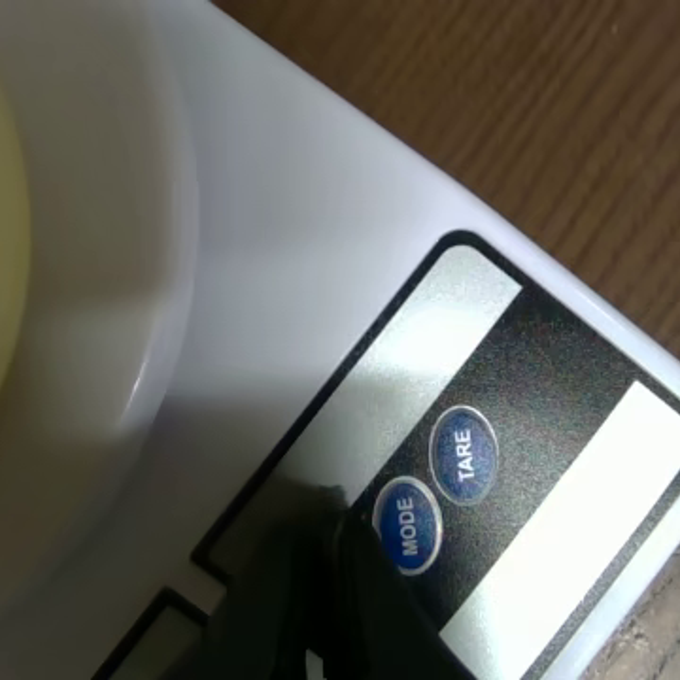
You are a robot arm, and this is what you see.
<question>Express the location of the TARE button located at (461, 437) relative to the camera as a 3D vector in metres, with the axes being x right, y down, z forward.</question>
<answer>(0.022, 0.015, 0.096)</answer>
